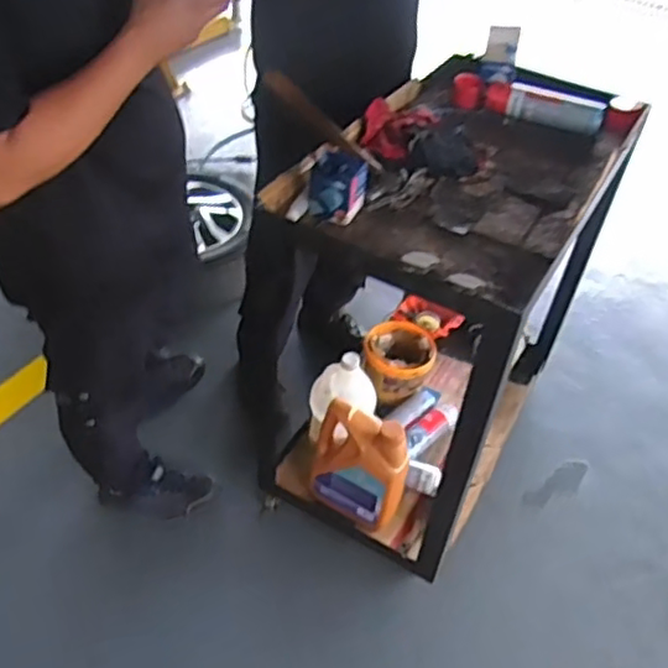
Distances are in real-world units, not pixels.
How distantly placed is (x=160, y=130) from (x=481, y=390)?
2.002ft

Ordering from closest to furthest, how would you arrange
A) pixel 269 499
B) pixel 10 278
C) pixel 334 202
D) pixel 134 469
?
pixel 10 278 < pixel 334 202 < pixel 134 469 < pixel 269 499

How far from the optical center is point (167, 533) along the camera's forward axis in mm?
1551

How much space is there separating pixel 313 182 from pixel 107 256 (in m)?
0.34

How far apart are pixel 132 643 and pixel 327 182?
1044mm

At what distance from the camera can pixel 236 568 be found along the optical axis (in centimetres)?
154.0

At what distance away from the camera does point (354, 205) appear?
3.783ft

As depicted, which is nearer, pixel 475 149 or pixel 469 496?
pixel 475 149

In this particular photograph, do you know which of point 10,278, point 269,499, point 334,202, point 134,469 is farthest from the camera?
point 269,499

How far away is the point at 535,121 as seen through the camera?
145.3cm

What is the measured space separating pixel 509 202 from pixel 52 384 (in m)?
0.83

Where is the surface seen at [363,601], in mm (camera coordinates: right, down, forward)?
(61, 566, 1489)

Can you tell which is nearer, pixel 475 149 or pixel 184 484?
pixel 475 149

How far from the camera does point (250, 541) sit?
5.135 ft

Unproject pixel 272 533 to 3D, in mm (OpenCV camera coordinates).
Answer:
(-137, 446, 1574)

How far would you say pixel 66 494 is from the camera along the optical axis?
1.57 m

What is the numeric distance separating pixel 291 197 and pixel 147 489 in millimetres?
733

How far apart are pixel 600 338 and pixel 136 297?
1.40 metres

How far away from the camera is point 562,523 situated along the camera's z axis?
1657 millimetres

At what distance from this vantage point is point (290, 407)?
5.925 ft

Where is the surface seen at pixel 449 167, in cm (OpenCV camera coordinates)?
(20.7, -29.8, 126.3)

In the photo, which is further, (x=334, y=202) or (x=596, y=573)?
(x=596, y=573)

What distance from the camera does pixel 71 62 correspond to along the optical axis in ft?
2.68
